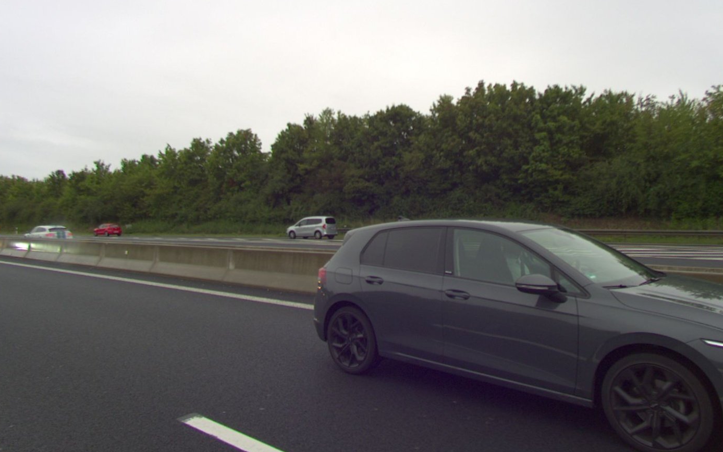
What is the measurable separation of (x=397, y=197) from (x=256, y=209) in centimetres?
1796

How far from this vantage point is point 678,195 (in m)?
34.8

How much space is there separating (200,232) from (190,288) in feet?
170

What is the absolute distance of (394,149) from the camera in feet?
161

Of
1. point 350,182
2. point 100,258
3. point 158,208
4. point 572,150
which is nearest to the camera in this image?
point 100,258

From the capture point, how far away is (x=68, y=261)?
1845 cm

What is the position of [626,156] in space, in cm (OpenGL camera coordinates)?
(2014, 511, -3904)

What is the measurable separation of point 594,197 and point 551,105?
8.70 m

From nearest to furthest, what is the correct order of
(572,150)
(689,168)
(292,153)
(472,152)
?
(689,168), (572,150), (472,152), (292,153)

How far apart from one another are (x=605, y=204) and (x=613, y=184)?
1510mm

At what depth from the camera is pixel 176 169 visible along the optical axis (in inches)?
2765

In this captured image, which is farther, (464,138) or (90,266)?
(464,138)

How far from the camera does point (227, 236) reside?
57542 millimetres

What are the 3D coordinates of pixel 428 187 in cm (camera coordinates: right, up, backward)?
(588, 327, -4551)

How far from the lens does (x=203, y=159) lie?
68349mm

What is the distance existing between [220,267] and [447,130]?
35.5 meters

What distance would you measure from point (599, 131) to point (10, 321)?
4050cm

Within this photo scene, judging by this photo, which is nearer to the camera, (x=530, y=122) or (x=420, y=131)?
(x=530, y=122)

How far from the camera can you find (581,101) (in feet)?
145

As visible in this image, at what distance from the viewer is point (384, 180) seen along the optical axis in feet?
163

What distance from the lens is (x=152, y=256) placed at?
1461 cm

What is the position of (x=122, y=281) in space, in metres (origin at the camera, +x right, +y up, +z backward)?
(-6.13, -1.37, -13.48)

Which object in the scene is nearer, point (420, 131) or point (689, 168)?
point (689, 168)
